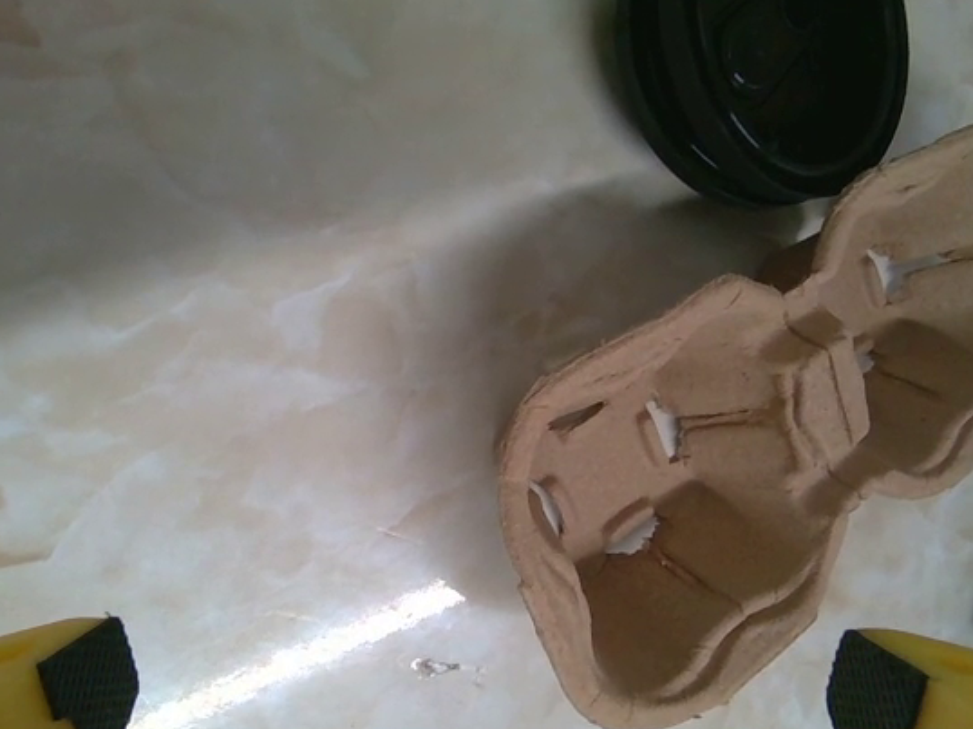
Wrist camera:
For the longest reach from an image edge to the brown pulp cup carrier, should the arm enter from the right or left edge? left
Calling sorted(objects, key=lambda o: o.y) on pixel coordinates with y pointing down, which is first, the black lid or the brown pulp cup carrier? the black lid
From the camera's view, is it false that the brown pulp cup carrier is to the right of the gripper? no
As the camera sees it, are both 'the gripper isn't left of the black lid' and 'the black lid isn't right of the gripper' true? no
